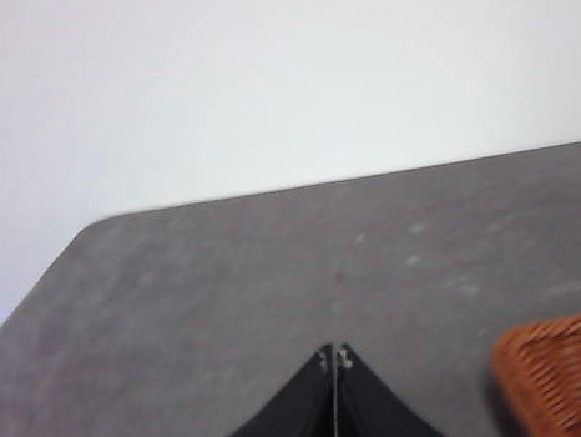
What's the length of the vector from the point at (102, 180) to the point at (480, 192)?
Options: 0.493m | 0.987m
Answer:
0.493m
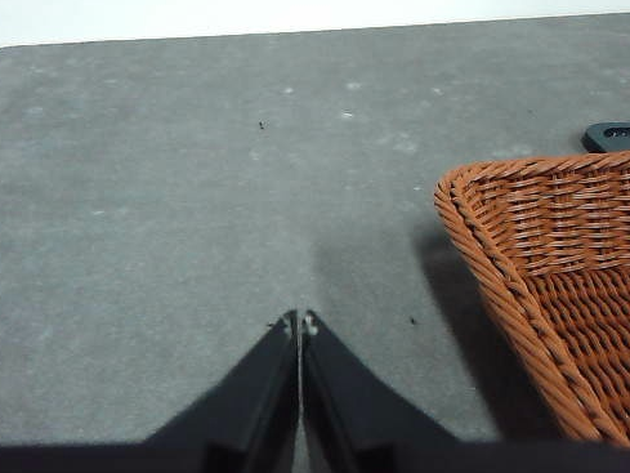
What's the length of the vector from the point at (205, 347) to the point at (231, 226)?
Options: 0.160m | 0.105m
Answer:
0.105m
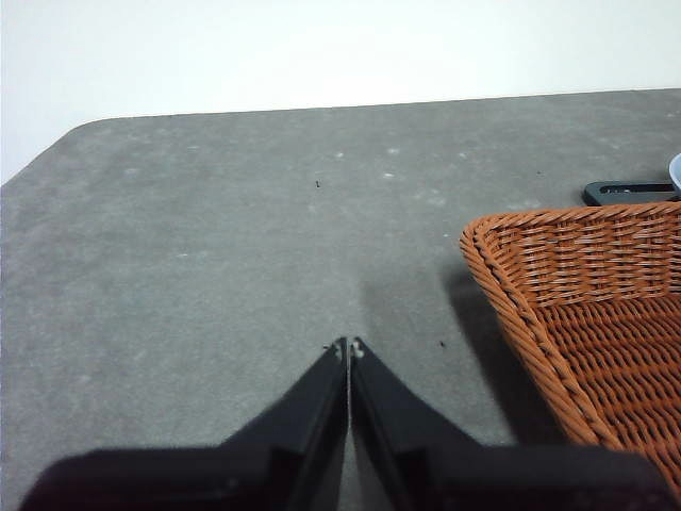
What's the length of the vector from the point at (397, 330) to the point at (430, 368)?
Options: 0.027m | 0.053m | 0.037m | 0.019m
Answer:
0.037m
